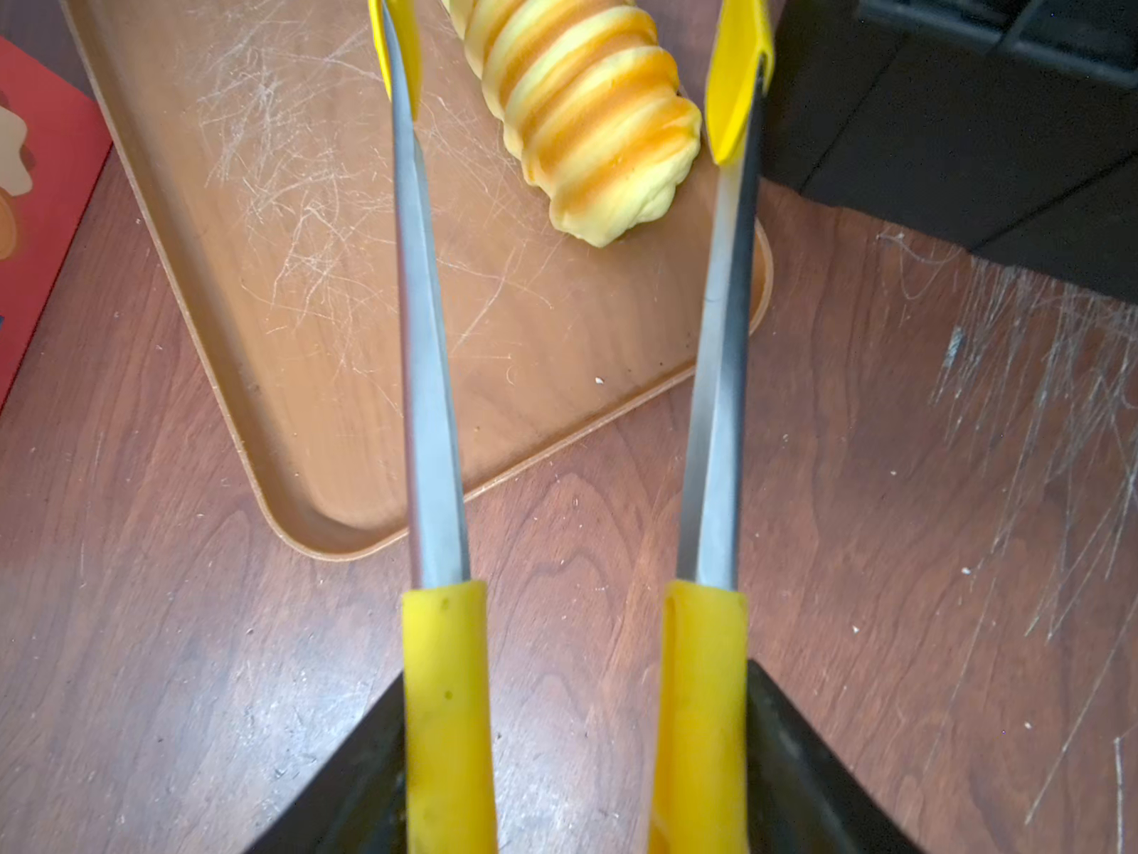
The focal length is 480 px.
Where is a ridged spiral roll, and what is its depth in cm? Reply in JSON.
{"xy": [572, 63], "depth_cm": 16.2}
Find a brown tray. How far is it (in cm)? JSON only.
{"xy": [240, 93], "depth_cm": 21.5}
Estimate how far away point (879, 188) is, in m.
0.174
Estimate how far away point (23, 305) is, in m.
0.204
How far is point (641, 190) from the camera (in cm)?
16.6
